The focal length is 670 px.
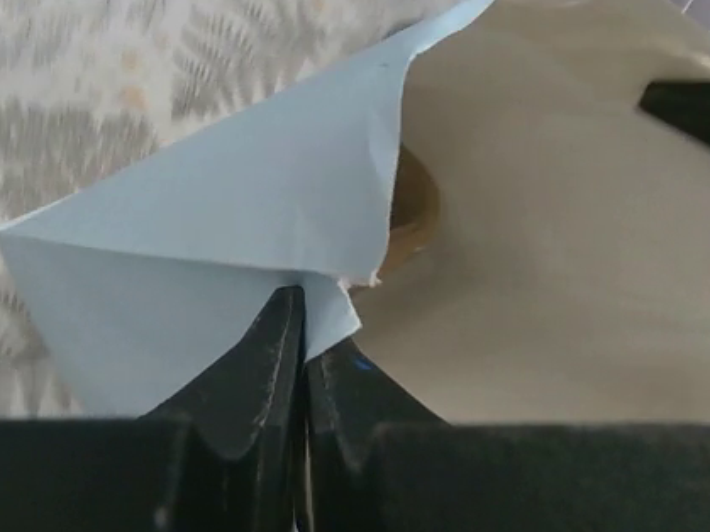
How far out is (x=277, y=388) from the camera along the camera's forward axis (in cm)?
9.0

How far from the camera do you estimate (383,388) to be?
0.092 m

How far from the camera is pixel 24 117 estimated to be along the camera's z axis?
0.433 m

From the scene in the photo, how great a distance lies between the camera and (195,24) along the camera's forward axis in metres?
0.499

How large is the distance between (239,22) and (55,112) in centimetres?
16.4

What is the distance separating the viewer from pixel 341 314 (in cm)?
12.1

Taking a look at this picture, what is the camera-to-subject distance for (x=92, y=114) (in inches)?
17.95

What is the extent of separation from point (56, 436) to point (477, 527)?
0.021 m

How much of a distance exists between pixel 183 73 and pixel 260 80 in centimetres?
6.3

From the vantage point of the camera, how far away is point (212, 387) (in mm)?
89

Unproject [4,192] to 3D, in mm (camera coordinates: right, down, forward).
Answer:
(-233, -49, 423)

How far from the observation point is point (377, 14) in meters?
0.586

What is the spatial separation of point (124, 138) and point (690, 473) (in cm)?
48.1

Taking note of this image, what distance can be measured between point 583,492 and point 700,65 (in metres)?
0.189

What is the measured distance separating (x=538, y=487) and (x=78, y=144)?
473 mm

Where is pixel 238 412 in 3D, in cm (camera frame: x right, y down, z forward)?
(-1.4, 1.8, 8.1)

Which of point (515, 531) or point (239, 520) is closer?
point (515, 531)

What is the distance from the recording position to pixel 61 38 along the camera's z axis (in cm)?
44.9

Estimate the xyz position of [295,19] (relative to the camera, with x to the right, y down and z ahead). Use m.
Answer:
(-0.050, -0.207, 0.544)
